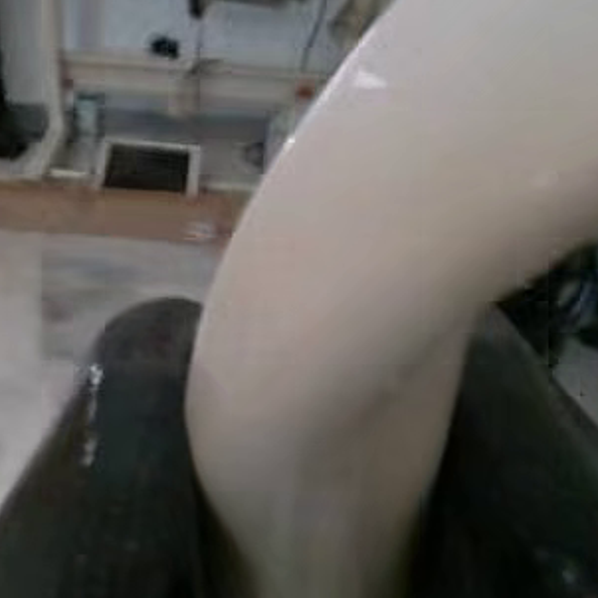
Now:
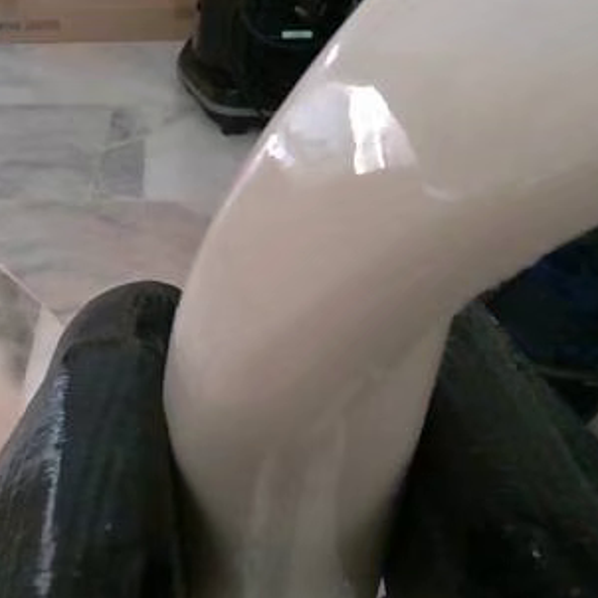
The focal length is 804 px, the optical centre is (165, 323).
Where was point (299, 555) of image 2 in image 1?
on the gripper
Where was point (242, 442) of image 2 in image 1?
moved
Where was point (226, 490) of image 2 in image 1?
on the gripper
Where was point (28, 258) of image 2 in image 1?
hidden
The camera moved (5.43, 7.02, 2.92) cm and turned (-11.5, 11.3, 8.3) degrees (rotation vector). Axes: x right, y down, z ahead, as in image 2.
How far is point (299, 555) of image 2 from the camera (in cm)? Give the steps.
Match in image 1: it moves with the camera, so can't triangulate
Estimated depth ≈ 6.9 cm
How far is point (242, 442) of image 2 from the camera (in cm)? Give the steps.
Match in image 1: it moved, so can't triangulate
Estimated depth ≈ 6.4 cm
